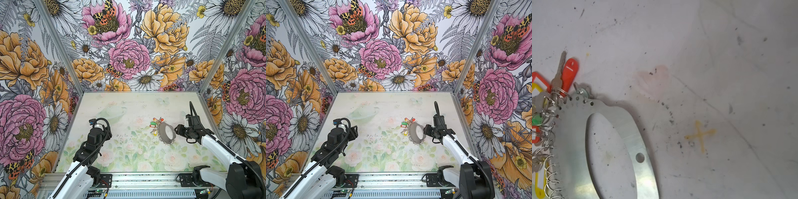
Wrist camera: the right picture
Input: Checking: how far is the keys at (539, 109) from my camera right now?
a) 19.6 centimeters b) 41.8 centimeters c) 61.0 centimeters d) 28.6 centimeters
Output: a)
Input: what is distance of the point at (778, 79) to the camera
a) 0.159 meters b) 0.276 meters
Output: a)
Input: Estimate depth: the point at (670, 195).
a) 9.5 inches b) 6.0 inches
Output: b)
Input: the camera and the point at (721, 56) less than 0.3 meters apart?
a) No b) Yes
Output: b)
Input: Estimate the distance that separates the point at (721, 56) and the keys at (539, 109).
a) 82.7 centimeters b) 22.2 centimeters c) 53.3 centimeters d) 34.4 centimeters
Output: b)
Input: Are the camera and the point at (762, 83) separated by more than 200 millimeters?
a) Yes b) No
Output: b)
